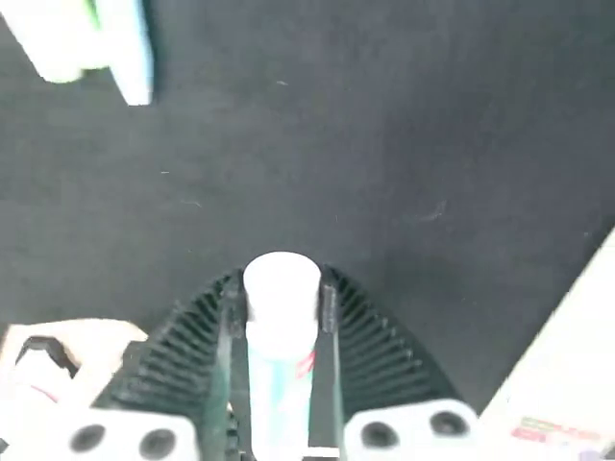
distance from the surface at (404, 49) to the surface at (86, 247) (mm):
167
the surface at (156, 355) distance to camera (mm):
93
larger camera distance the surface at (478, 26) or the surface at (261, 304):
surface at (478, 26)
closest between the surface at (470, 191) and the surface at (404, 49):
surface at (404, 49)
the surface at (86, 247) observed depth (mm):
209
